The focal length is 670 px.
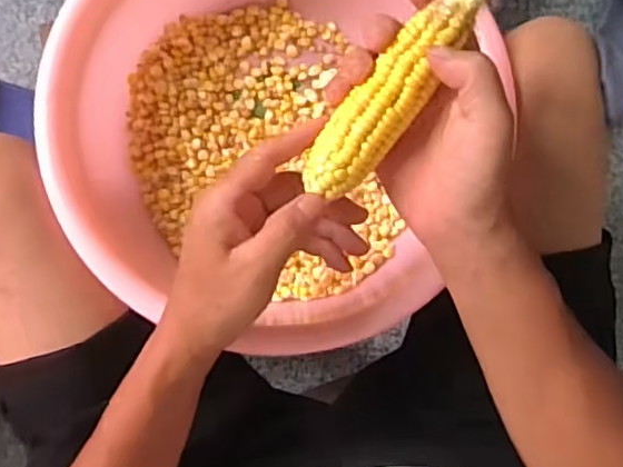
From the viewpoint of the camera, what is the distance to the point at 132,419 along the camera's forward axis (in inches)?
15.03

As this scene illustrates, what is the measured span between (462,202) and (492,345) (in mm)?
101

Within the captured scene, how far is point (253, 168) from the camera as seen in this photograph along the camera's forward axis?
0.381 metres

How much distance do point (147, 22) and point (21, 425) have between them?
0.313 metres

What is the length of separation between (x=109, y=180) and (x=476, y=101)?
0.276 metres

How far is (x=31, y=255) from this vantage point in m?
0.443

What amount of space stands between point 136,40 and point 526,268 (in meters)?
0.347

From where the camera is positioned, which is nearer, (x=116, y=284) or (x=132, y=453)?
(x=132, y=453)

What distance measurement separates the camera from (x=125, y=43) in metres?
0.532

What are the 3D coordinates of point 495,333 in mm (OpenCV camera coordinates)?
(115, 62, 409)

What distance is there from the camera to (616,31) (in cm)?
93.4

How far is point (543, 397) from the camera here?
408 millimetres

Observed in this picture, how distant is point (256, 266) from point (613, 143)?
77.4 cm

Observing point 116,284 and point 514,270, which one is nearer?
point 514,270

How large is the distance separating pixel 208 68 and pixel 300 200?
0.718 ft

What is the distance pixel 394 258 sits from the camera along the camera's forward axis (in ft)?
1.727

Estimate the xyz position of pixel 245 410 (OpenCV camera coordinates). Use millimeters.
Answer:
(-55, 150, 557)

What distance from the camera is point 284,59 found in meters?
0.561

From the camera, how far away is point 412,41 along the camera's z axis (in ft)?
1.229

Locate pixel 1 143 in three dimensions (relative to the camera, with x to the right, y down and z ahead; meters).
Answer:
(-0.203, -0.058, 0.448)

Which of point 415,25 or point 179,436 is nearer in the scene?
point 415,25
